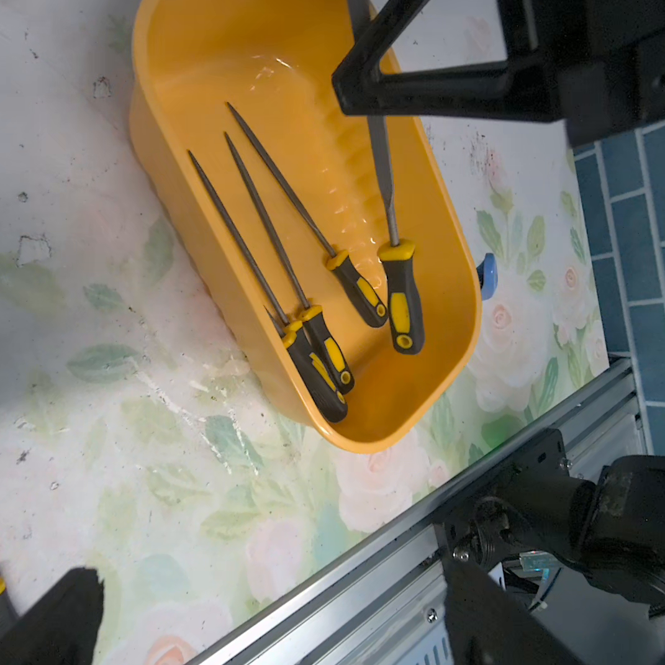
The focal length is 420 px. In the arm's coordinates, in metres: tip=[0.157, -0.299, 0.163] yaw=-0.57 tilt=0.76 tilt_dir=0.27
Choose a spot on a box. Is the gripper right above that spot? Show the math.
Box: pixel (256, 33)
Spot straight below the gripper: (121, 446)
Offset right in the picture ≈ 0.070 m
Offset up in the picture ≈ 0.230 m
Picture right, in the arm's axes = (cos(yaw), sin(yaw)) = (cos(-0.57), sin(-0.57)) = (0.842, -0.540)
Picture up, in the arm's axes = (-sin(yaw), cos(yaw)) = (0.540, 0.842)
Move = offset right × picture right + offset up × picture up = 0.070 × (0.842, -0.540) + 0.230 × (0.540, 0.842) = (0.183, 0.156) m
New position = tip + move = (0.157, -0.299) + (0.183, 0.156) = (0.340, -0.143) m
Length of the move = √(0.183² + 0.156²) = 0.240 m
Lined up (within 0.02 m)? 0.240 ≥ 0.02, so no
